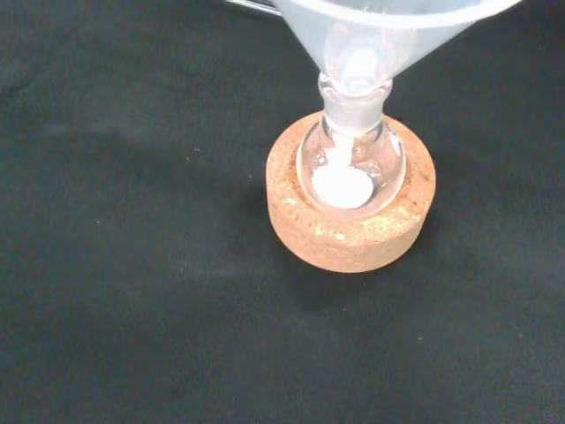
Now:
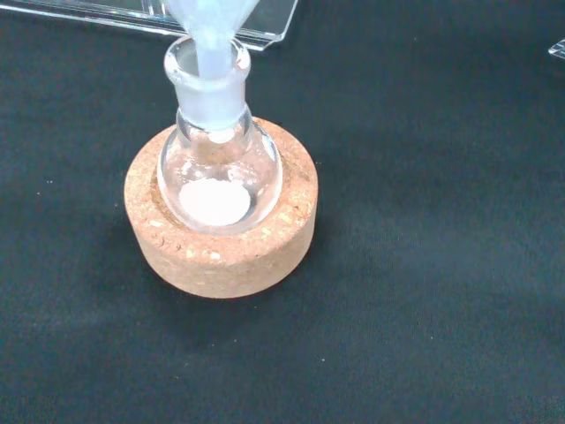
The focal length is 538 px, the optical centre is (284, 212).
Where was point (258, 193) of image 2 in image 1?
[381, 185]
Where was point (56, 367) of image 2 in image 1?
[197, 307]
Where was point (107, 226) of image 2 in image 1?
[242, 195]
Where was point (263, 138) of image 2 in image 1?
[392, 137]
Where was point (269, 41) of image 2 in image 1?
hidden
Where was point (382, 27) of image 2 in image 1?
[509, 32]
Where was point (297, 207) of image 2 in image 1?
[415, 203]
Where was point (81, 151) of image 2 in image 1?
[223, 125]
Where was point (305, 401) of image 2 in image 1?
[401, 370]
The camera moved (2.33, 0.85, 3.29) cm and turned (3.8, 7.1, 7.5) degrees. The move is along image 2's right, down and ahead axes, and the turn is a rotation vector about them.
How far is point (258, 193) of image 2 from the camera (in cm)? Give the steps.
Match in image 1: (381, 185)
Lens distortion: small
Without the rotation = (381, 185) rotated by (-3.8, -7.1, -7.5) degrees = (311, 213)
Parallax in x = 311 - 258 = 53 px
Pixels from centre = 311 - 284 = 27 px
Depth = (focal length * move right - pixels from centre * move ahead) / parallax = (538 * 2.33 - 27 * 3.29) / 53 = (1253.54 - 88.83) / 53 = 1164.71 / 53 = 22.0 cm
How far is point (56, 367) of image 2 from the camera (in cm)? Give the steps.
Match in image 1: (197, 307)
Lens distortion: small
Without the rotation = (197, 307) rotated by (-3.8, -7.1, -7.5) degrees = (141, 363)
Parallax in x = 141 - 56 = 85 px
Pixels from centre = 141 - 284 = -143 px
Depth = (focal length * move right - pixels from centre * move ahead) / parallax = (538 * 2.33 - (-143) * 3.29) / 85 = (1253.54 - (-470.47)) / 85 = 1724.01 / 85 = 20.3 cm
